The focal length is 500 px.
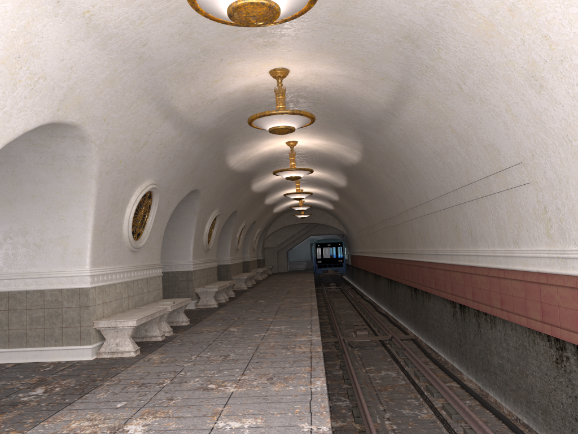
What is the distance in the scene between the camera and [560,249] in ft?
16.5

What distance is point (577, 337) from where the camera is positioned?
4.85 meters

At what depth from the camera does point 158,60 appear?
19.2ft

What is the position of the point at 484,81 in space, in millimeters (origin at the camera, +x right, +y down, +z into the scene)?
(2030, -1407, 5210)

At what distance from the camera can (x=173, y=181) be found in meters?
9.64

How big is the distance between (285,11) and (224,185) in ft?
32.1

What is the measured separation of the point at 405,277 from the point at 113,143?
9308 mm

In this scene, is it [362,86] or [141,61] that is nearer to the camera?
[141,61]

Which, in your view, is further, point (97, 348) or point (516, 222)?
point (97, 348)

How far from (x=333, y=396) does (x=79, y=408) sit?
4507 mm

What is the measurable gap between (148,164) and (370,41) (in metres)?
4.02

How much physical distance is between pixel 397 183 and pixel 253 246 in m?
15.4

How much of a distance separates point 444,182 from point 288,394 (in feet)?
16.5

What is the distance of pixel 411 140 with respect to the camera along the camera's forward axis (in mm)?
8485

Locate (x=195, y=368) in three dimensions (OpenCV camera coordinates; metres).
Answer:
(-1.12, 1.80, 5.97)

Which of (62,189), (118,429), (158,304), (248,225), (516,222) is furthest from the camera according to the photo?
(248,225)

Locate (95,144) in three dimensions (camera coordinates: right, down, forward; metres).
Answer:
(-2.39, -0.90, 6.18)

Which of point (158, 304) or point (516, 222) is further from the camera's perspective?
point (158, 304)

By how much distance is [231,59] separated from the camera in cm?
669

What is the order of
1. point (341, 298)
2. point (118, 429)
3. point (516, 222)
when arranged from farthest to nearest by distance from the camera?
1. point (341, 298)
2. point (516, 222)
3. point (118, 429)

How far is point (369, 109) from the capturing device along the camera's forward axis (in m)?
8.44

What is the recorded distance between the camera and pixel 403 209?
40.4ft

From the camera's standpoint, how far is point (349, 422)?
680 centimetres
